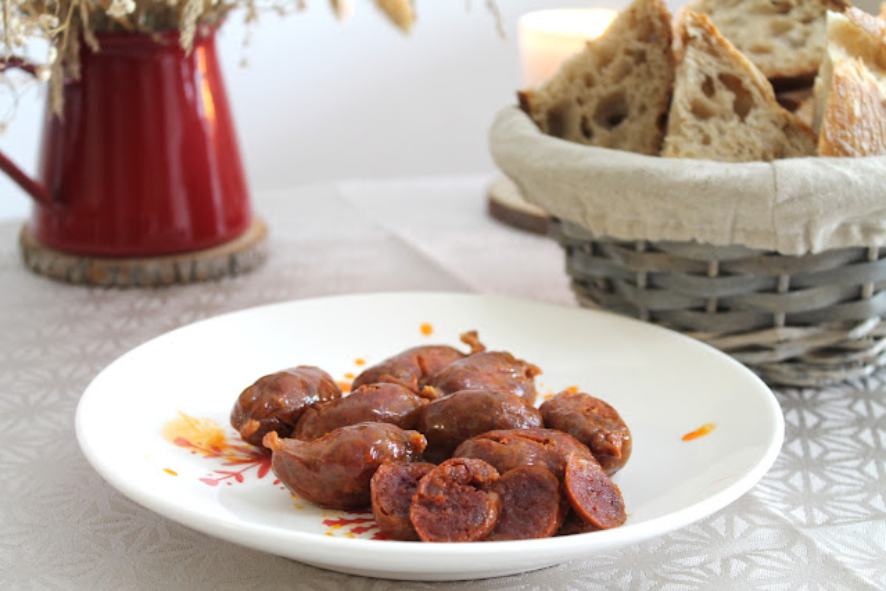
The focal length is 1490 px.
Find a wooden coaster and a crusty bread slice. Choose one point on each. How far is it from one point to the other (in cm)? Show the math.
Wooden coaster: pixel (149, 265), depth ≈ 82.5 cm
Crusty bread slice: pixel (727, 104), depth ≈ 68.3 cm
Gap in the image plane ≈ 30.1 cm
Depth gap = 82.5 - 68.3 = 14.2 cm
Total distance = √(gap in the image plane² + depth gap²) = √(30.1² + 14.2²) = 33.3 cm
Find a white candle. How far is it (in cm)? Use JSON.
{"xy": [556, 38], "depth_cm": 93.2}
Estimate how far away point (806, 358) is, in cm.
66.7
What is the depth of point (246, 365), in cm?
65.2
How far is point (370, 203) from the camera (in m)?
1.038
